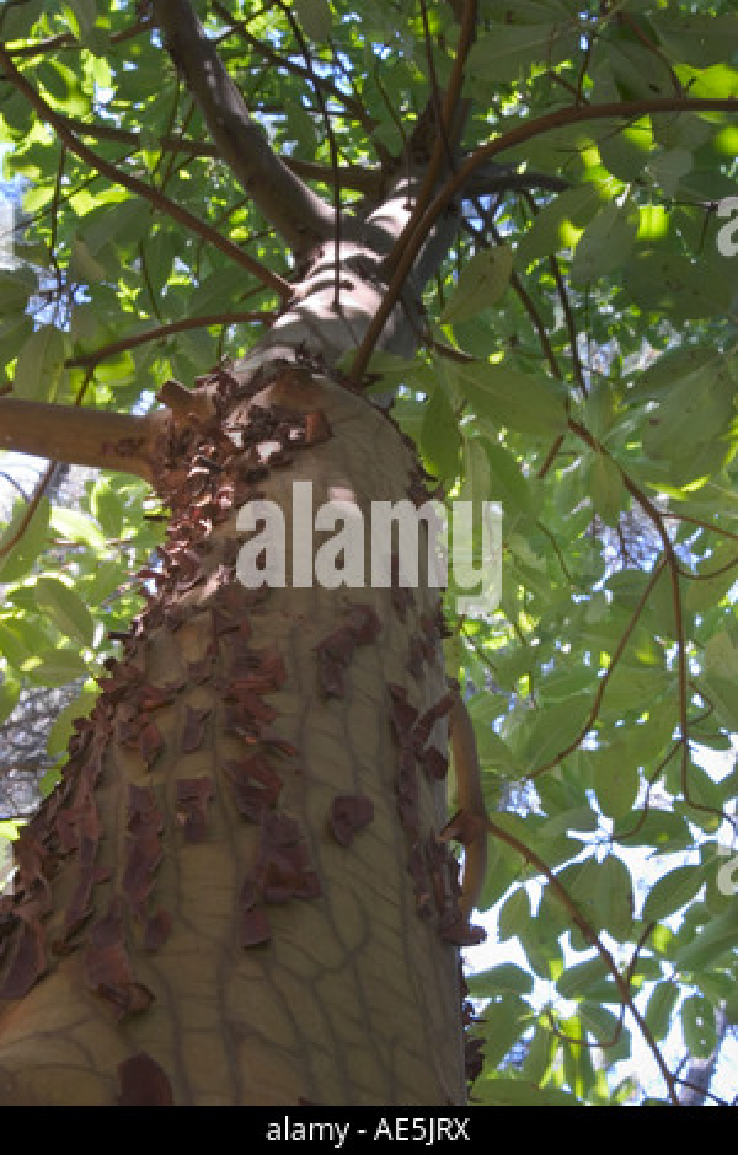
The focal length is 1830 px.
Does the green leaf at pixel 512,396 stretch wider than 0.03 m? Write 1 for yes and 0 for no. 1
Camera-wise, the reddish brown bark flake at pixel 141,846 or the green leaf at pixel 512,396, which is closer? the reddish brown bark flake
